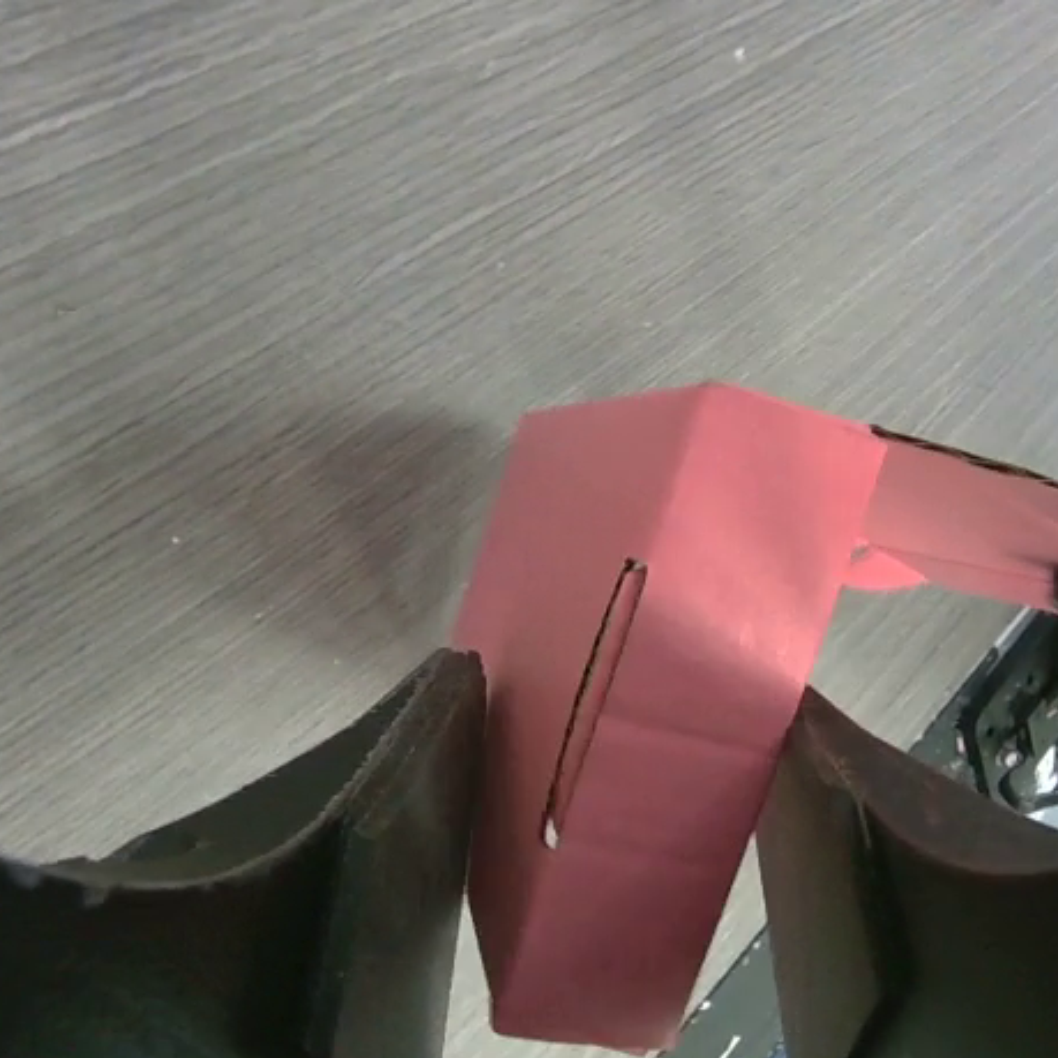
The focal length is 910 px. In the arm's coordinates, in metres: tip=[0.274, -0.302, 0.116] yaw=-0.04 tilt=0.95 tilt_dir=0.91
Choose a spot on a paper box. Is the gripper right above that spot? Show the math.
Paper box: at (674, 554)
Spot straight below the gripper: (463, 619)
Gap right in the picture ≈ -0.021 m (measured in the arm's xy plane; from this camera angle, the point appears right of the landing spot)
Gap up in the picture ≈ 0.026 m
Picture right, in the arm's axes = (cos(yaw), sin(yaw)) = (cos(-0.04), sin(-0.04)) = (0.999, -0.040)
Picture up, in the arm's axes = (-sin(yaw), cos(yaw)) = (0.040, 0.999)
Move = gap right × picture right + gap up × picture up = -0.021 × (0.999, -0.040) + 0.026 × (0.040, 0.999) = (-0.020, 0.027) m
Goal = tip + move = (0.274, -0.302) + (-0.020, 0.027) = (0.254, -0.275) m
Length of the move = √((-0.020)² + 0.027²) = 0.034 m
Lined up (within 0.02 m)? 0.034 ≥ 0.02, so no
